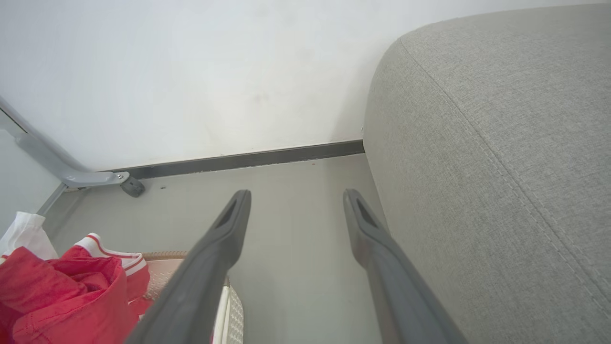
In this photo, of the spot at pixel 237,311 and the spot at pixel 259,73, the more distant one is the spot at pixel 259,73.
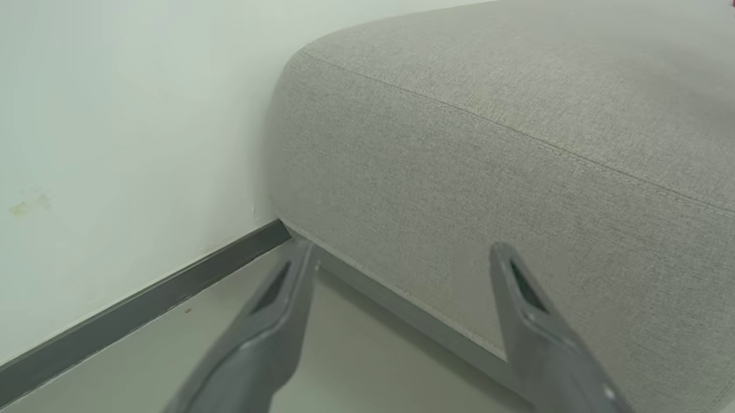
In this photo, of the spot at pixel 398,115 and the spot at pixel 319,352, the more distant one is the spot at pixel 319,352.
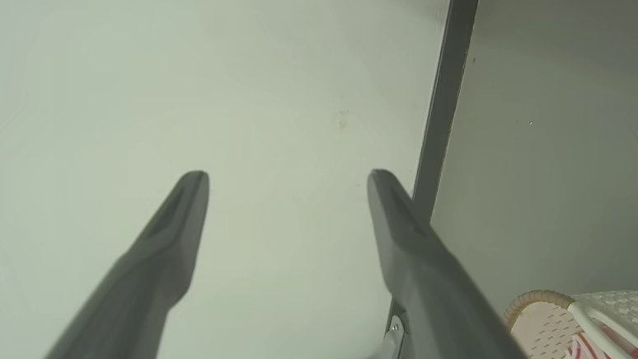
In this photo, of the spot at pixel 263,161 and the spot at pixel 44,10, the more distant one is the spot at pixel 263,161.
